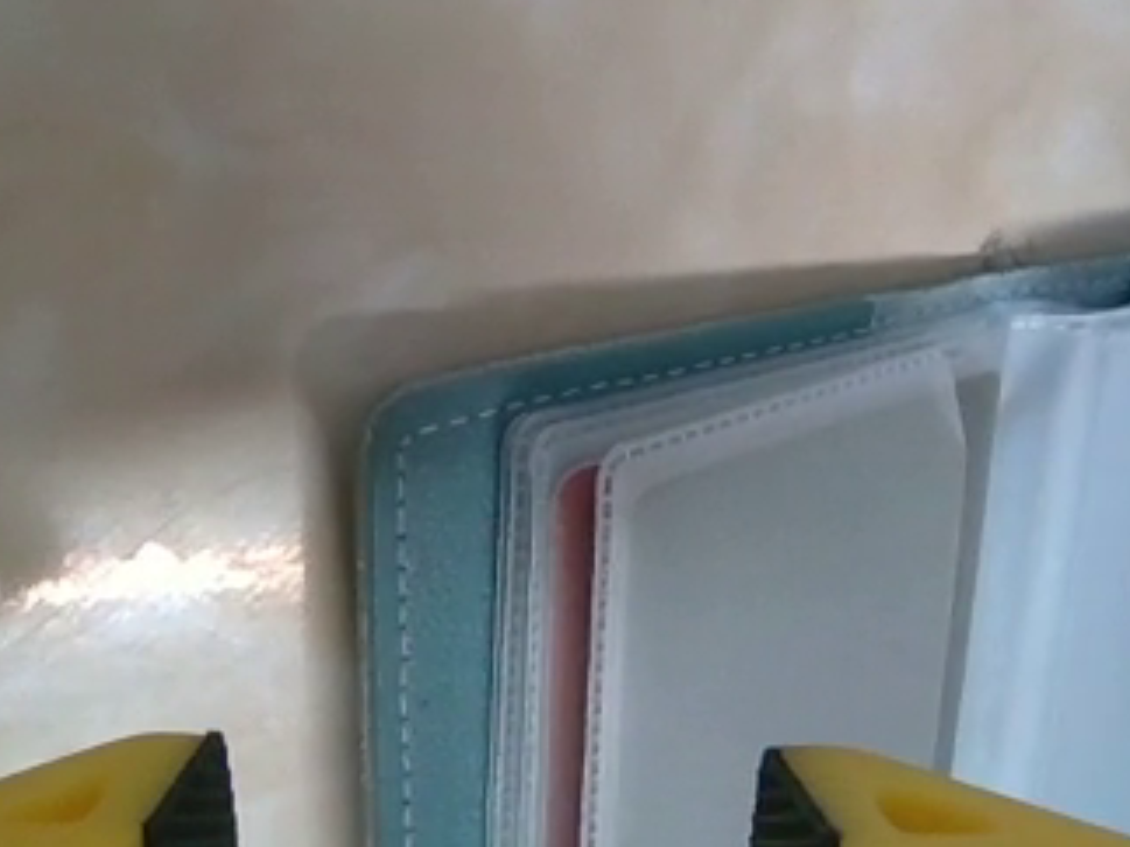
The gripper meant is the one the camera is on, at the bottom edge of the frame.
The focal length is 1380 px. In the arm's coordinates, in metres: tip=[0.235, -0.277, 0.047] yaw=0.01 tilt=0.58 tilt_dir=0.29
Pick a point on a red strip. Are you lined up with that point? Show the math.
Red strip: pixel (568, 628)
Spot straight below the gripper: (293, 598)
Error right in the picture ≈ 0.022 m
Error up in the picture ≈ -0.004 m
Picture right, in the arm's axes = (cos(yaw), sin(yaw)) = (cos(0.01), sin(0.01)) = (1.000, 0.010)
Picture up, in the arm's axes = (-sin(yaw), cos(yaw)) = (-0.010, 1.000)
Move = error right * picture right + error up * picture up = 0.022 * (1.000, 0.010) + (-0.004) * (-0.010, 1.000) = (0.022, -0.004) m
Goal = tip + move = (0.235, -0.277) + (0.022, -0.004) = (0.257, -0.281) m
Length of the move = sqrt(0.022^2 + (-0.004)^2) = 0.022 m
Lined up (within 0.02 m)? 0.022 >= 0.02, so no
